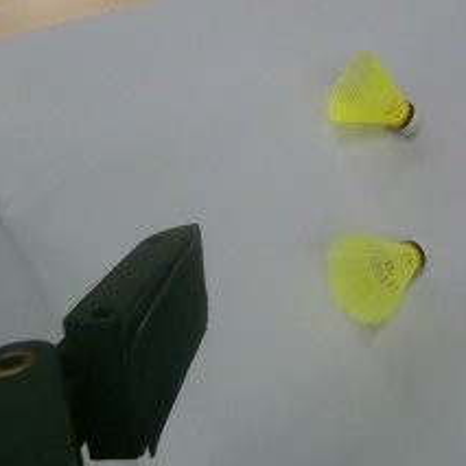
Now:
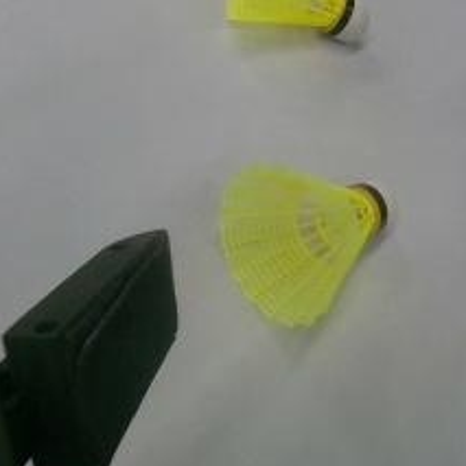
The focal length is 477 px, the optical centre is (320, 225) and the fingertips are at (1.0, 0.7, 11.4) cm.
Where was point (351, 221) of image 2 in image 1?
[403, 263]
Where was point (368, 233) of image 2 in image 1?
[413, 271]
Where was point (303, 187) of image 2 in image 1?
[373, 240]
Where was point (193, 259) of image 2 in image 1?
[308, 279]
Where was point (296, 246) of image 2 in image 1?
[368, 275]
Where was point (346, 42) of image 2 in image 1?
[406, 134]
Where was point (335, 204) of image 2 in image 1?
[394, 251]
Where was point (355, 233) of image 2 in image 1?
[405, 270]
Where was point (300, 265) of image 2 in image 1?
[370, 287]
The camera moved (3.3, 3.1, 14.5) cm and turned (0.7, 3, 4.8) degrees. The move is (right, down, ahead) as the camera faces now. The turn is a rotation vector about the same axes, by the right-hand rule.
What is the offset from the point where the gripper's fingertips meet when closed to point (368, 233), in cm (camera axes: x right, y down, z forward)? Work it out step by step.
Same point in image 1: (413, 271)
Lens distortion: small
With the camera's turn undone = (413, 271) rotated by (-0.7, -3, -4.8) degrees = (391, 270)
Parallax in y = 270 - 233 = 37 px
Pixels from centre = 270 - 225 = 45 px
Depth = (focal length · move down - pixels from centre · move ahead) / parallax = (477 · 3.1 - 45 · 14.5) / 37 = (1478.7 - 652.5) / 37 = 826.2 / 37 = 22.3 cm
Right of the camera = (x - centre x) · depth / focal length = (368 - 320) · 22.3 / 477 = 2.2 cm
Down from the camera = (y - centre y) · depth / focal length = (233 - 225) · 22.3 / 477 = 0.4 cm
Offset = (right, down, depth) - fingertips = (2.2, 0.4, 22.3) - (1.0, 0.7, 11.4) = (1.2, -0.3, 10.9) cm
Between the fingers? no
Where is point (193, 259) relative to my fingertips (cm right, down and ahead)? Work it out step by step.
Same point in image 1: (308, 279)
Lens distortion: small
With the camera's turn undone = (308, 279) rotated by (-0.7, -3, -4.8) degrees = (288, 287)
Parallax in x = 288 - 193 = 95 px
Pixels from centre = 288 - 320 = -32 px
Depth = (focal length · move right - pixels from centre · move ahead) / parallax = (477 · 3.3 - (-32) · 14.5) / 95 = (1574.1 - (-464)) / 95 = 2038.1 / 95 = 21.5 cm
Right of the camera = (x - centre x) · depth / focal length = (193 - 320) · 21.5 / 477 = -5.7 cm
Down from the camera = (y - centre y) · depth / focal length = (259 - 225) · 21.5 / 477 = 1.5 cm
Offset = (right, down, depth) - fingertips = (-5.7, 1.5, 21.5) - (1.0, 0.7, 11.4) = (-6.7, 0.8, 10.1) cm
Between the fingers? no
